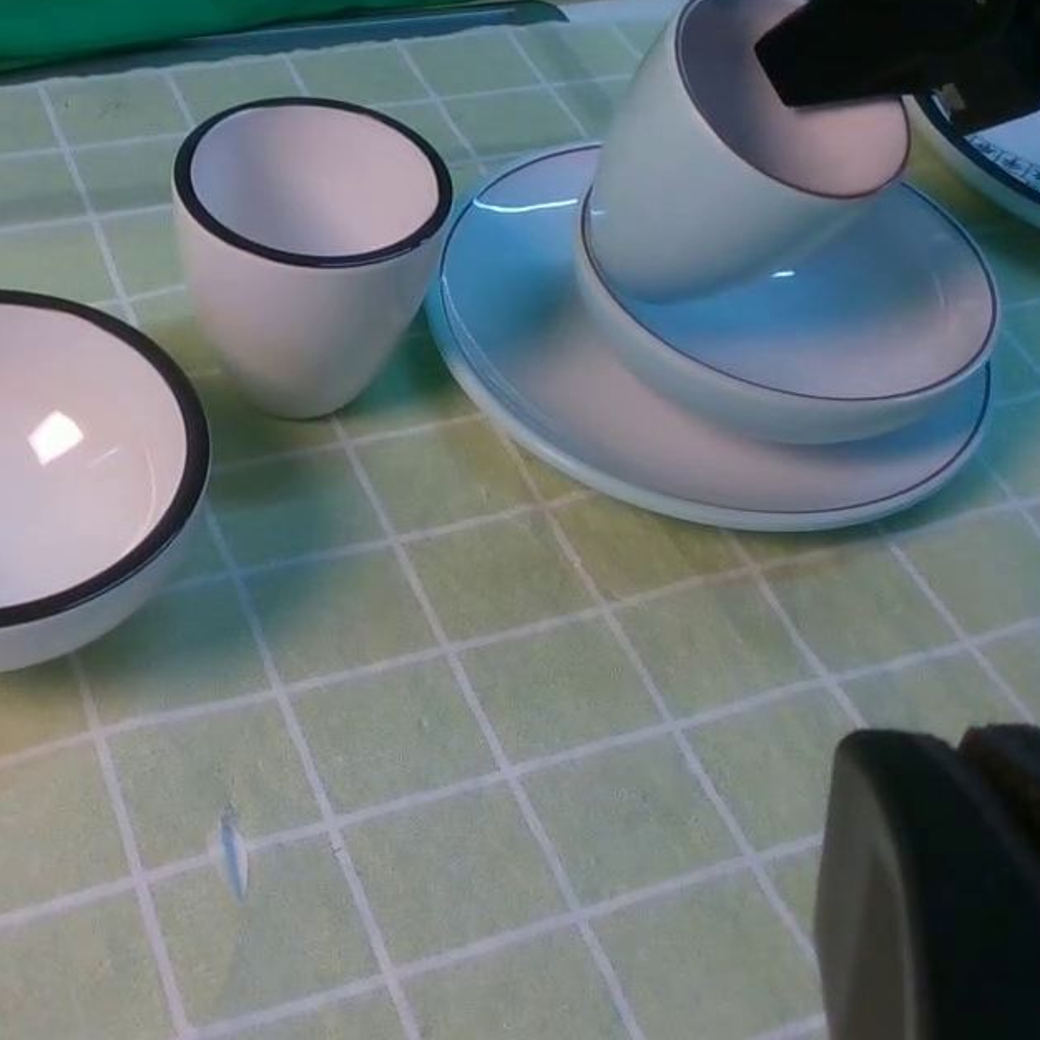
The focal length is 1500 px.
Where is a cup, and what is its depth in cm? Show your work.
Position in the image: (308, 181)
Edge pixels: (313, 98), (313, 417)
Span in pixels = 417 - 98 = 319 px
Real span ≈ 9.2 cm
Depth = focal length · real span / span in pixels = 1500 · 9.2 / 319 = 43.3 cm
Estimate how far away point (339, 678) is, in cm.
38.8
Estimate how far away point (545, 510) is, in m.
0.44
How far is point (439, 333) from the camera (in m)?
0.46
